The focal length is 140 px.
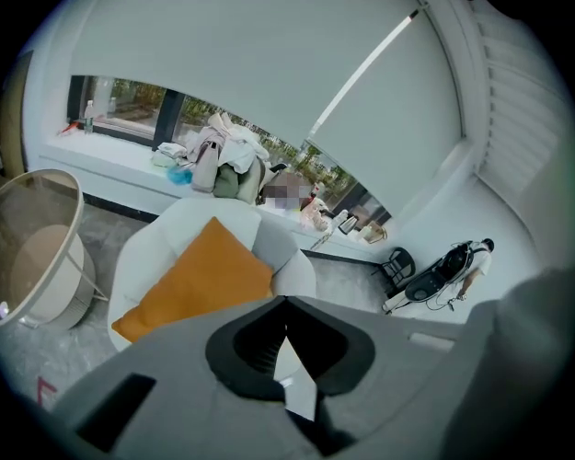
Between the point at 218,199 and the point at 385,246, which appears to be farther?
the point at 385,246

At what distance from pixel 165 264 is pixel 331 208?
5.091 ft

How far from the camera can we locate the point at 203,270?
0.41m

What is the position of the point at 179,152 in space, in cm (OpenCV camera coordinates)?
(-59.8, -43.3, 59.4)

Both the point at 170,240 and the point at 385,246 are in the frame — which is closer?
the point at 170,240

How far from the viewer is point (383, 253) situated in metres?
2.08

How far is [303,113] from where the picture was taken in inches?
26.14

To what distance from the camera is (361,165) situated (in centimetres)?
101.3

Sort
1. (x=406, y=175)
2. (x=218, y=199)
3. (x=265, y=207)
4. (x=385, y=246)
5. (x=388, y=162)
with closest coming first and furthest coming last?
(x=218, y=199)
(x=265, y=207)
(x=388, y=162)
(x=406, y=175)
(x=385, y=246)

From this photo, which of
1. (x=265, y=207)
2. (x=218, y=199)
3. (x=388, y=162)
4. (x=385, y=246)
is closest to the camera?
(x=218, y=199)

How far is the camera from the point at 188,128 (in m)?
0.67

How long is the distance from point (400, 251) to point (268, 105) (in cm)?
284.5

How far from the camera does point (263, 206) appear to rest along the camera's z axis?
891 mm

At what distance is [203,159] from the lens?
53.9 centimetres

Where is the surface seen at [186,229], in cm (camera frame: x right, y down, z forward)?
(-41.0, -0.1, 48.9)

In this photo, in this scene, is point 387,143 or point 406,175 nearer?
point 387,143

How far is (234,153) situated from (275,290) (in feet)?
2.30

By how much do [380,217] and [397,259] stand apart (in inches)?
37.03

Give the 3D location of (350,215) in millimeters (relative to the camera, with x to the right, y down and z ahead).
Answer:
(665, -149, 1381)

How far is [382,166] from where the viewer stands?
1.06m

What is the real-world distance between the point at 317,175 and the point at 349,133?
0.54m

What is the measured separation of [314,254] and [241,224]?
97.9cm

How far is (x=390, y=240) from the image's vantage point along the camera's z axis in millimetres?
1847
